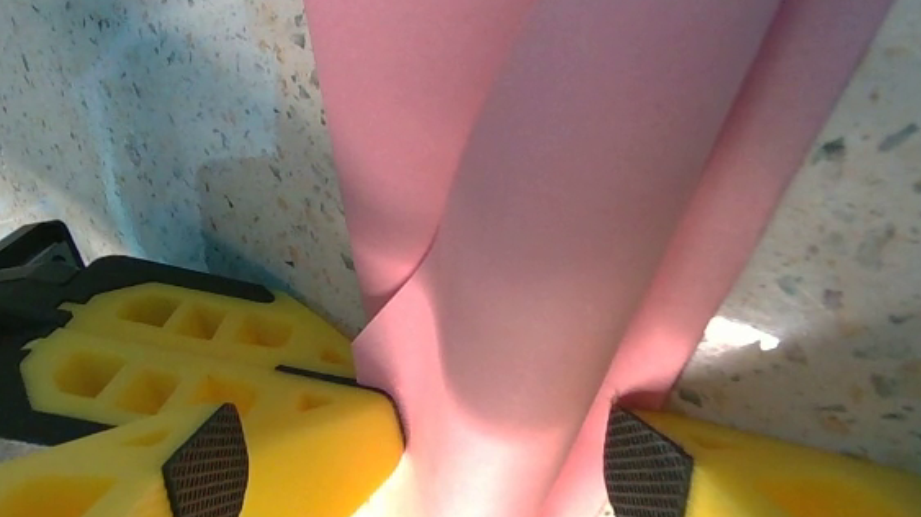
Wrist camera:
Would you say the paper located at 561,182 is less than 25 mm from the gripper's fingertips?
no
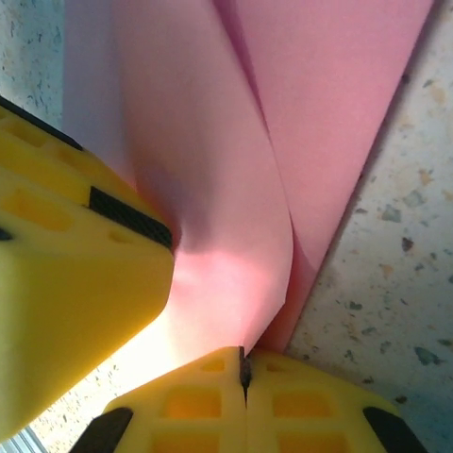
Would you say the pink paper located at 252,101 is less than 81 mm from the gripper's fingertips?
yes
